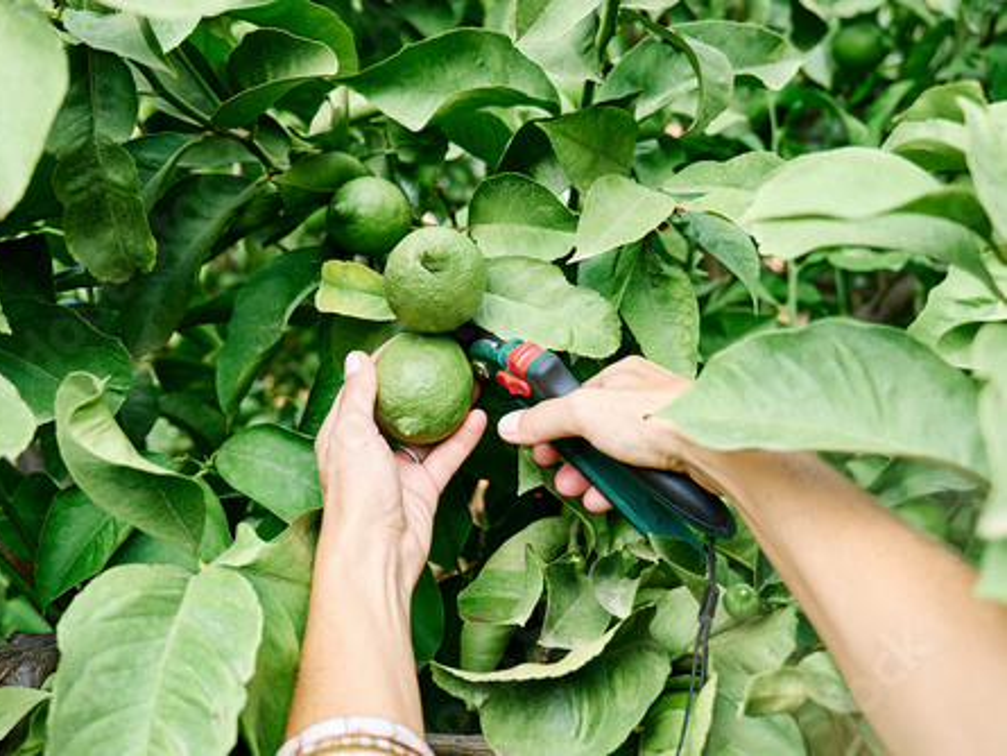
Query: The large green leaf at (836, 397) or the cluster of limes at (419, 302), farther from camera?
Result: The cluster of limes sits farther back.
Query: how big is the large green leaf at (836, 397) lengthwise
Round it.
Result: 13 centimeters or so.
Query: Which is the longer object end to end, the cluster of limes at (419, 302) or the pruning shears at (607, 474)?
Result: That's the pruning shears.
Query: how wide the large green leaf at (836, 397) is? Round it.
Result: Around 5 centimeters across.
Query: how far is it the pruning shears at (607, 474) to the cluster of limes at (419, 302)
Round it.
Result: 14 centimeters or so.
